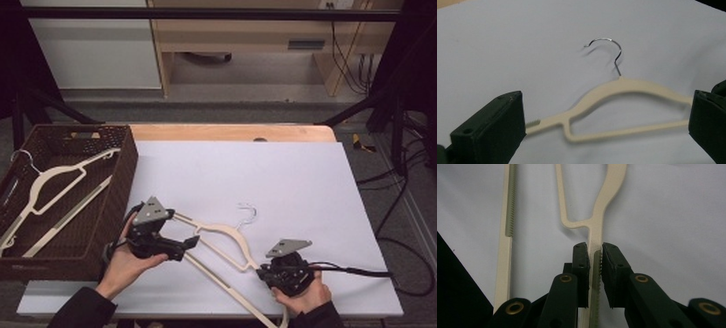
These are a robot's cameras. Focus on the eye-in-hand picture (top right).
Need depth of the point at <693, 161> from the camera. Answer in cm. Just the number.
18.6
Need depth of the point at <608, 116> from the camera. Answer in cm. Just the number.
21.4
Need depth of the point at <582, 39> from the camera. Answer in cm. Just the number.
30.2
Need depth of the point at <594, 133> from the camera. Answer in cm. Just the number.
19.9
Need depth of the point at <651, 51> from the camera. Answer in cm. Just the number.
29.7
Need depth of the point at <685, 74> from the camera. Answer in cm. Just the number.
26.8
